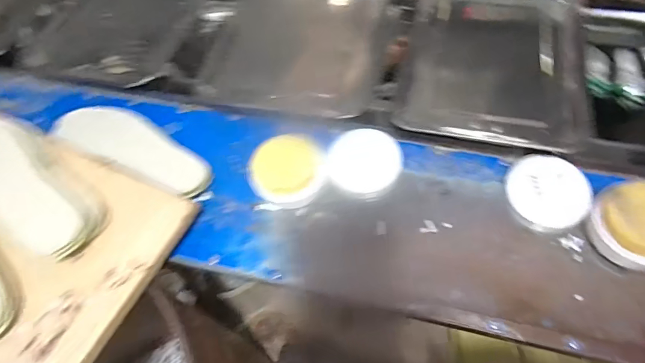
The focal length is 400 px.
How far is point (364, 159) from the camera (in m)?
0.554
